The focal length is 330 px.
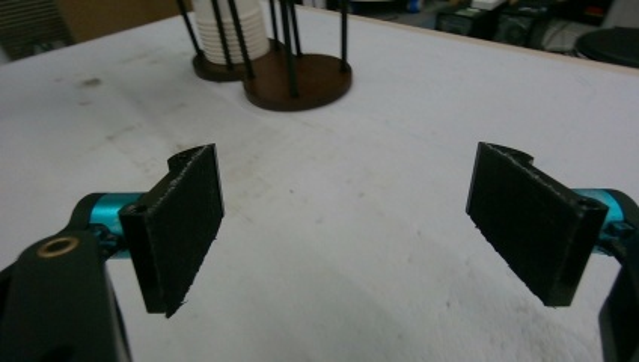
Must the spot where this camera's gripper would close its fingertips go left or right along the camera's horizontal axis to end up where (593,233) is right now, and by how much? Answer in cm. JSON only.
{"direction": "right", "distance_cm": 4.6}

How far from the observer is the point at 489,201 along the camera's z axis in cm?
9.6

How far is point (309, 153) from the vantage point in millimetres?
242

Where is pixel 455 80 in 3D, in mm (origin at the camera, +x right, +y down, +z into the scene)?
(130, -95, 310)

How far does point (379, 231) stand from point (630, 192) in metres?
0.151

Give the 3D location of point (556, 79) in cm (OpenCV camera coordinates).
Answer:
(21.8, -9.3, 29.7)

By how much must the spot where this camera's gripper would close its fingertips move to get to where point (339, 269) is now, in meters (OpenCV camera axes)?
(0.002, 0.039, 0.055)

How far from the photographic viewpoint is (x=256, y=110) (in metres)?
0.294

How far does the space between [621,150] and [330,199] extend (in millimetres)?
199

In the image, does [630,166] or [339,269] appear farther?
[630,166]

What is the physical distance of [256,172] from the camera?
9.03 inches

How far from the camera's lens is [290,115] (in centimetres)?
28.4

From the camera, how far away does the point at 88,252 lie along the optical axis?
0.201ft

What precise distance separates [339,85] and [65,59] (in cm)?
39.2

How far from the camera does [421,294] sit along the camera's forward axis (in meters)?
0.154

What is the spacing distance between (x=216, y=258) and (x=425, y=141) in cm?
16.6

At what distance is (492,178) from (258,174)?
0.163 m

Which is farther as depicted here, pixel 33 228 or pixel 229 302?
pixel 33 228

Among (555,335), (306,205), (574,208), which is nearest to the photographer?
(574,208)

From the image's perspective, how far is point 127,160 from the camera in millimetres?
252

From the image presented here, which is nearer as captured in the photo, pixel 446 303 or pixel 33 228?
pixel 446 303

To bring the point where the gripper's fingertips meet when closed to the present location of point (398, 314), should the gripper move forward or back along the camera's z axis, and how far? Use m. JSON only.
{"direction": "forward", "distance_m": 0.035}

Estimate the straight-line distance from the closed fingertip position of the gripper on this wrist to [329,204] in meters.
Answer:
0.090

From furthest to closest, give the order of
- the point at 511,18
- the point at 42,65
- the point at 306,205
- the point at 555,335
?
the point at 511,18 → the point at 42,65 → the point at 306,205 → the point at 555,335

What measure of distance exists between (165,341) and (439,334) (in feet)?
0.397

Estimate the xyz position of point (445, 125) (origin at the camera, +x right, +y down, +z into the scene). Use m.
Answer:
(0.098, -0.043, 0.255)

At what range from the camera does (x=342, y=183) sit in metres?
0.215
